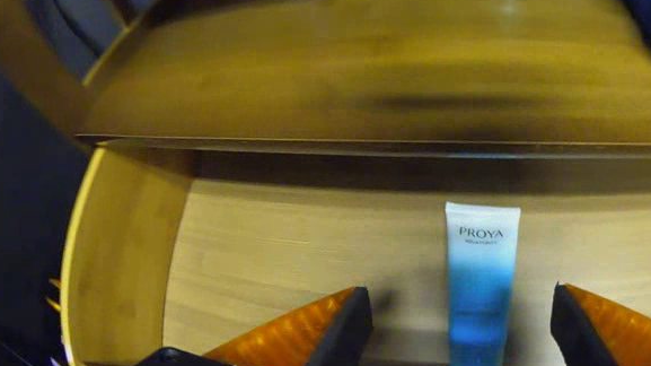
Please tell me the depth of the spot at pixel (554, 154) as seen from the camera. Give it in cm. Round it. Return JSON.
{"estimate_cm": 12}

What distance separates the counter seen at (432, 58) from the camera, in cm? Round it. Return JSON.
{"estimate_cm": 15}

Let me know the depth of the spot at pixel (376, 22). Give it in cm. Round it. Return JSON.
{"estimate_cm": 18}

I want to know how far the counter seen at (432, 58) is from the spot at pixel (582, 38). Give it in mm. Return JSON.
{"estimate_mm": 75}

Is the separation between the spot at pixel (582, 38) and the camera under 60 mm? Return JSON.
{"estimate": false}

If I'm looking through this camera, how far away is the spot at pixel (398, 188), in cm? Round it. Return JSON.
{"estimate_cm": 26}

